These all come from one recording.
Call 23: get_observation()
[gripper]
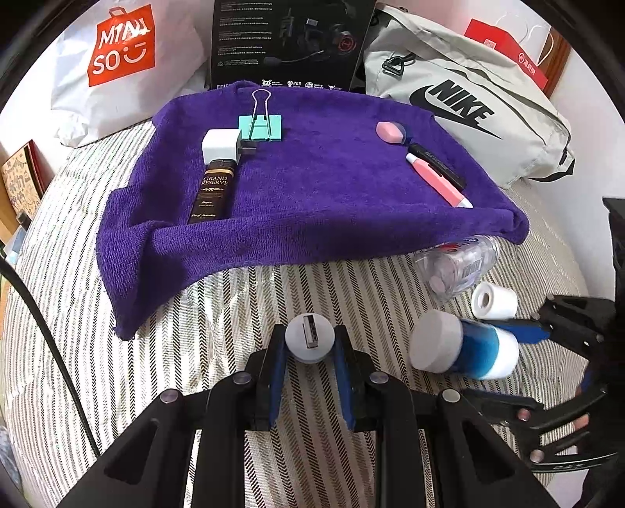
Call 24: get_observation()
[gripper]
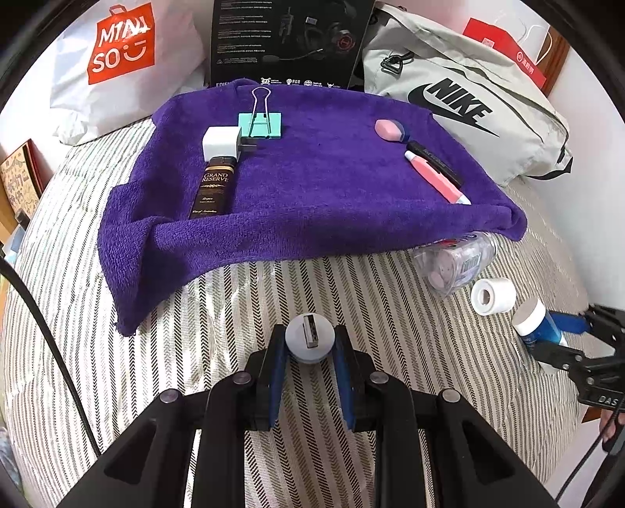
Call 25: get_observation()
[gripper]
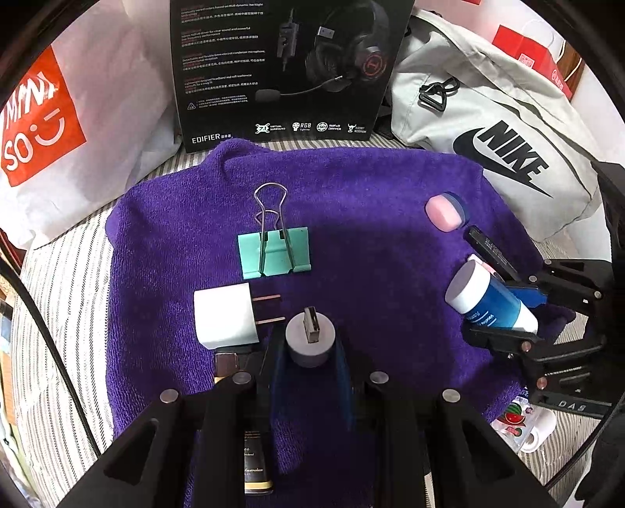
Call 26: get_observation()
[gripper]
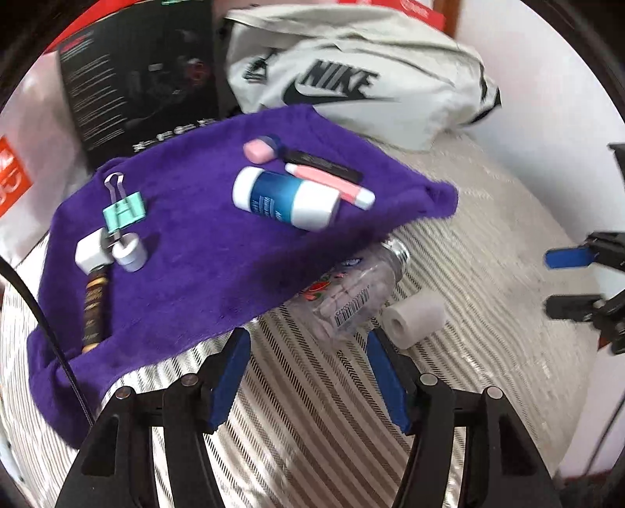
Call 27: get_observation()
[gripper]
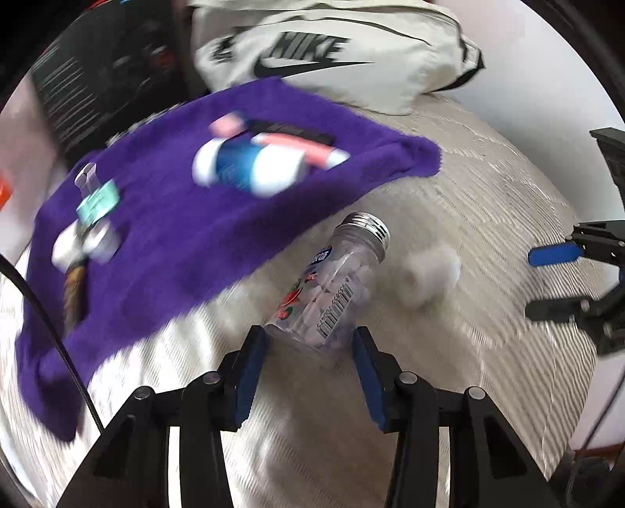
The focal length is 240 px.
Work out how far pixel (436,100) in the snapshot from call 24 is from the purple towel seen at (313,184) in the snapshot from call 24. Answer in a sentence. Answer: From pixel (436,100) in the snapshot from call 24 to the purple towel seen at (313,184) in the snapshot from call 24 it is 260mm.
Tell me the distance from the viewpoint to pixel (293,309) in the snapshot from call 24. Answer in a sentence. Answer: Seen from the camera, pixel (293,309) in the snapshot from call 24 lies at a depth of 136mm.
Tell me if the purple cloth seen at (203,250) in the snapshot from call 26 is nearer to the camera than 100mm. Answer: nope
